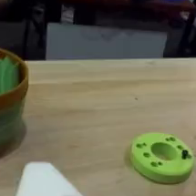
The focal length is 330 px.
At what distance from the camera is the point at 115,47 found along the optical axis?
5.635ft

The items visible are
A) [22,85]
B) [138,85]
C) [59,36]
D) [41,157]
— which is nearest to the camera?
[22,85]

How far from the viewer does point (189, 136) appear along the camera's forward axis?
1.722 ft

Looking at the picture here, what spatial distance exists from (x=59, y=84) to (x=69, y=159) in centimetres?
20.0

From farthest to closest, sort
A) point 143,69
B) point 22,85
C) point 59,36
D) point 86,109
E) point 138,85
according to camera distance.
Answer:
point 59,36
point 143,69
point 138,85
point 86,109
point 22,85

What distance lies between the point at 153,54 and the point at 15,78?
1.390 meters

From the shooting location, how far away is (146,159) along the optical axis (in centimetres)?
43.1

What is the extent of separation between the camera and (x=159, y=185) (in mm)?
419

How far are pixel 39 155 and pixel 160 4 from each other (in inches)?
53.09

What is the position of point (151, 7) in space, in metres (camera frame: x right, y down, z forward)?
(0.259, -0.429, 1.621)

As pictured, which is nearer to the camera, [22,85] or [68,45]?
[22,85]

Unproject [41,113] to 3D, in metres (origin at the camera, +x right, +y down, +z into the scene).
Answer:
(-0.087, 0.025, 0.519)

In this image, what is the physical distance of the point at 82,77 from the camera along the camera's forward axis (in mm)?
641

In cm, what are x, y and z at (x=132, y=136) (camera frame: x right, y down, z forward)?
(5.3, 5.9, 50.3)

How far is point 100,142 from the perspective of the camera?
0.478 meters

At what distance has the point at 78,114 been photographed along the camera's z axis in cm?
53.2

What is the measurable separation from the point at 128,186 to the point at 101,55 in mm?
1355

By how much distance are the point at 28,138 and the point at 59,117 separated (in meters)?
0.068

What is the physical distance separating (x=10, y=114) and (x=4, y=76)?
0.179 feet

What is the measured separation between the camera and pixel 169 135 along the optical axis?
48.4 cm

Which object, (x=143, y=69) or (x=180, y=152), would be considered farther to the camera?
(x=143, y=69)

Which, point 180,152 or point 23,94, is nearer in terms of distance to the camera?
point 23,94

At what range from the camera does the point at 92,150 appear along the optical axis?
0.460m
